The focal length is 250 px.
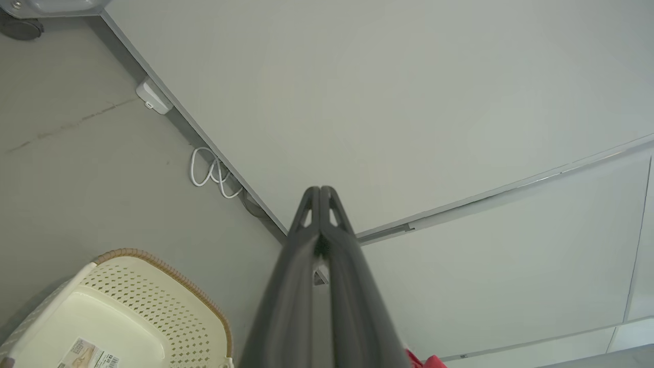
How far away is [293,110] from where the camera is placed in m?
0.687

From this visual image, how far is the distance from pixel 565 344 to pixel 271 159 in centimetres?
171.9

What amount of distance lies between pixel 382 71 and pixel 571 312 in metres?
1.472

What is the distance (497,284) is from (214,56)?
134.4 centimetres

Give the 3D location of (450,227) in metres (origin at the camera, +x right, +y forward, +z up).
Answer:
(0.444, 0.892, -0.183)

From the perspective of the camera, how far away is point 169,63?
2.068 feet

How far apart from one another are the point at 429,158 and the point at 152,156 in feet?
2.542

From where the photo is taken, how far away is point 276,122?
0.709 meters

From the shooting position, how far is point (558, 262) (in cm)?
95.3

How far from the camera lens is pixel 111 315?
423mm

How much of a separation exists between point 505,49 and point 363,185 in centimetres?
51.1

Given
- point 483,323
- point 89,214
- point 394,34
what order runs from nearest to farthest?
1. point 89,214
2. point 394,34
3. point 483,323

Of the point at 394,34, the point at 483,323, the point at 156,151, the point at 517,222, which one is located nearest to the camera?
the point at 394,34

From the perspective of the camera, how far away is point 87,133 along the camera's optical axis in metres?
0.512

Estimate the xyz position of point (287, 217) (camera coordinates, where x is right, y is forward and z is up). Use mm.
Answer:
(-146, 909, -151)

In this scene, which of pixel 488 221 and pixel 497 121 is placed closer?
pixel 497 121

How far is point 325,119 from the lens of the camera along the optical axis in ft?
2.284

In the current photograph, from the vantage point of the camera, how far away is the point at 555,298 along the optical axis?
3.537 feet

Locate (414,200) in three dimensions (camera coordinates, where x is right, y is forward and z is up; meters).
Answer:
(0.294, 0.839, -0.079)

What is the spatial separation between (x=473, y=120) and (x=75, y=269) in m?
0.938

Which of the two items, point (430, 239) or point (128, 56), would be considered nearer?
point (128, 56)

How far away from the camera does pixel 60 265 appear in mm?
393

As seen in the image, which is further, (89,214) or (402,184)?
(402,184)
